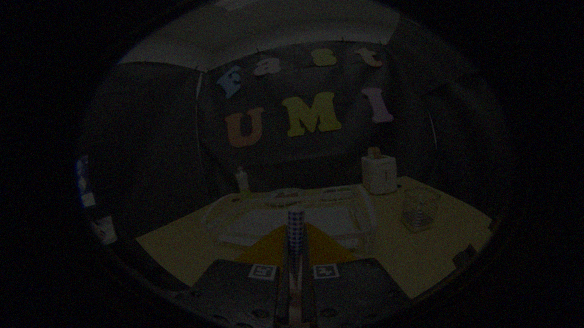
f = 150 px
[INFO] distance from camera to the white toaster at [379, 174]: 514 mm
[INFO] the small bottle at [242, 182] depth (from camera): 686 mm
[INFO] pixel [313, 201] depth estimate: 585 mm
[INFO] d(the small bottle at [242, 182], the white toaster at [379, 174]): 615 mm
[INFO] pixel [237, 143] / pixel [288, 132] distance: 364 mm
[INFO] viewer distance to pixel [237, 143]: 952 mm
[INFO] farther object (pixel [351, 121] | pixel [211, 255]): pixel [351, 121]
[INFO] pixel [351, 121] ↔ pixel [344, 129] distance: 72 mm
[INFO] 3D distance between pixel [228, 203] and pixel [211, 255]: 464 mm
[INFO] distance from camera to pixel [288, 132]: 901 mm
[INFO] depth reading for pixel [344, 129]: 833 mm
